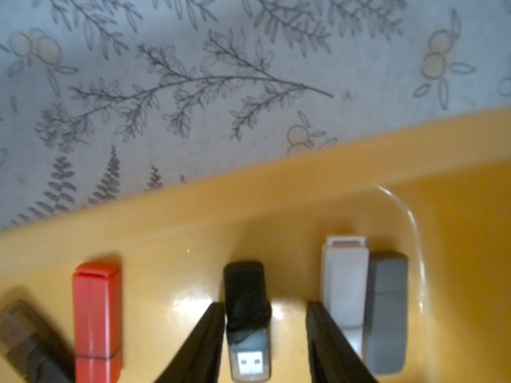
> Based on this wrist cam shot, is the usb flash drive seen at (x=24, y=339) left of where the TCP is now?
yes
